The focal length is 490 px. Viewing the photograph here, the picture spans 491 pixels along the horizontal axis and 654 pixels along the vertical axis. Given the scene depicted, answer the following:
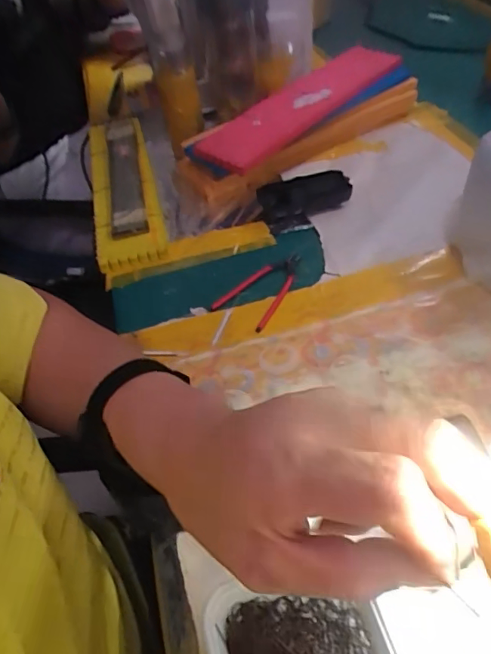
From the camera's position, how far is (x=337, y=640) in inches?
11.87

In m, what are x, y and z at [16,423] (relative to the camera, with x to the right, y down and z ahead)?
(-0.143, 0.060, 0.309)

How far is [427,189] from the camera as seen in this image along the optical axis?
672mm

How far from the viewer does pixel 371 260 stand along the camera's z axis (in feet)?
1.895

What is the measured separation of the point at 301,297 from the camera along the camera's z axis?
520 mm

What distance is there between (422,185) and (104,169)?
45.7cm

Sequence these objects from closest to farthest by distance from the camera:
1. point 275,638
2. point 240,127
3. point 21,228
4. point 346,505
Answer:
point 346,505 < point 275,638 < point 240,127 < point 21,228

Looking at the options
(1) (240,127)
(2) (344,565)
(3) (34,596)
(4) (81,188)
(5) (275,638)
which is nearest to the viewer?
(2) (344,565)

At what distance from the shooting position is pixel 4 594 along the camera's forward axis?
0.253 metres

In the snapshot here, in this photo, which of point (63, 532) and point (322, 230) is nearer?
point (63, 532)

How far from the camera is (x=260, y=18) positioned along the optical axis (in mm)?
770

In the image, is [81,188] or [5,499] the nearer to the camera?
[5,499]

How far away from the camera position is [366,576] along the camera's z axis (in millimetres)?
186

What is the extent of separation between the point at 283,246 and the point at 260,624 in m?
0.403

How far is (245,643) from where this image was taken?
0.988ft

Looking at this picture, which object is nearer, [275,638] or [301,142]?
[275,638]

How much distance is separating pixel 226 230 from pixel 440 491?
497 millimetres

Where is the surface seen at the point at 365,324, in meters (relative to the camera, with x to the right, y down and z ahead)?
(0.118, -0.003, 0.485)

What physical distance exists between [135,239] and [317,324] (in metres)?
0.254

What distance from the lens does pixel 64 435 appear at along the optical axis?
1.302 feet

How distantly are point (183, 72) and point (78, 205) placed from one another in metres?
0.449

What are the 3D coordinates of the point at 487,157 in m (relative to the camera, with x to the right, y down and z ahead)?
(0.231, -0.162, 0.469)

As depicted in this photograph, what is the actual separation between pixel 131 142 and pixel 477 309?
1.900 ft
